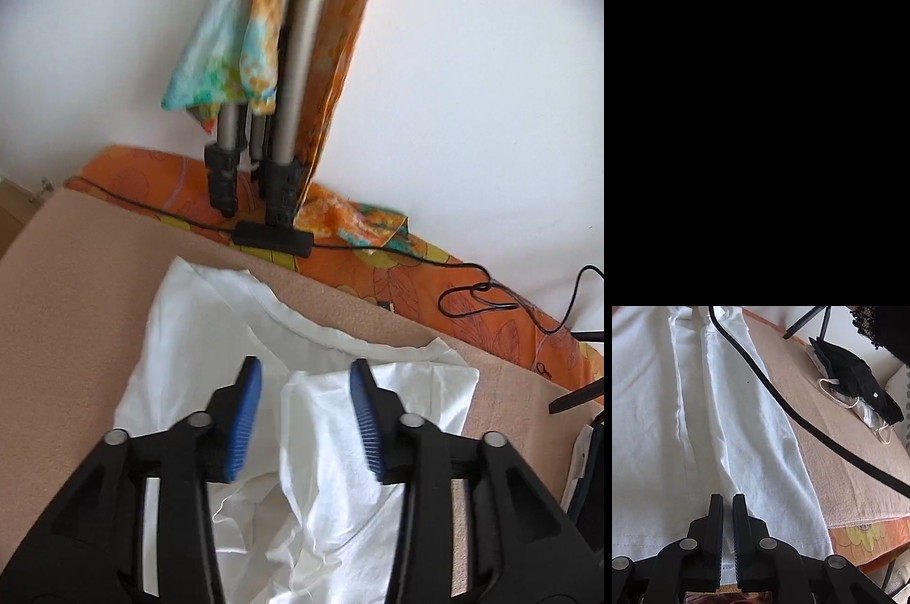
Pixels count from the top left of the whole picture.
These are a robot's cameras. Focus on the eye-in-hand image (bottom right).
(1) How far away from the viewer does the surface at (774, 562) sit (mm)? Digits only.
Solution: 71
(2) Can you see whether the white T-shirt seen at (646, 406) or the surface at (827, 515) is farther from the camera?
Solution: surface at (827, 515)
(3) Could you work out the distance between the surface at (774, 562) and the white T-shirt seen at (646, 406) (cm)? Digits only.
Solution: 13.7
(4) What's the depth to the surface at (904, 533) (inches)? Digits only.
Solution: 11.9
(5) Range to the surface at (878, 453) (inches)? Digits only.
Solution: 16.0
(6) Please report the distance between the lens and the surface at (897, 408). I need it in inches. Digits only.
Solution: 19.3
